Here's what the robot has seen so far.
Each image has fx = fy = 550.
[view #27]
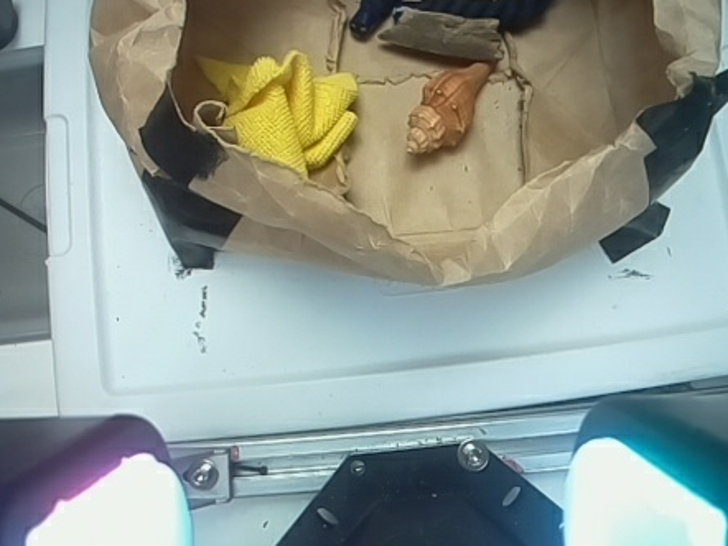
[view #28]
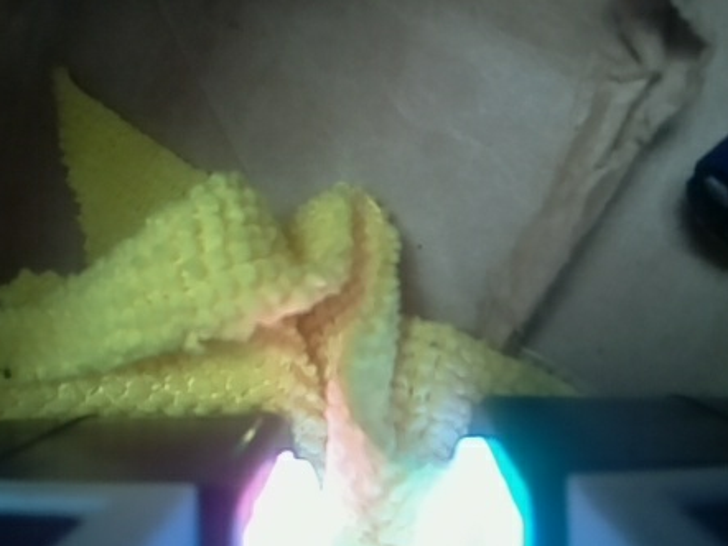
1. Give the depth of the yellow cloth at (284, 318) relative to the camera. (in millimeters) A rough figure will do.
About 66 millimeters
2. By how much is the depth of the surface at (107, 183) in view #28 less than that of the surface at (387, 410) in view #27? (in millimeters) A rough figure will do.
206 millimeters
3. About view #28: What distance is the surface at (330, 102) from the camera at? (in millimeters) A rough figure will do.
About 69 millimeters
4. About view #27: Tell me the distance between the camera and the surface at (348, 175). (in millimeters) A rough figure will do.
About 291 millimeters
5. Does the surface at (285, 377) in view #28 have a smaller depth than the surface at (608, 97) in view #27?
Yes
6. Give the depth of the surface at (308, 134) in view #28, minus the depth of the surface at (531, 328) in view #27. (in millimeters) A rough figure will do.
-219 millimeters
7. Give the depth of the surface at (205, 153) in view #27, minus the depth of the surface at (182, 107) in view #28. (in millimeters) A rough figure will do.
102 millimeters
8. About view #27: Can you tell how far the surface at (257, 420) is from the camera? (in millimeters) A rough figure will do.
About 287 millimeters
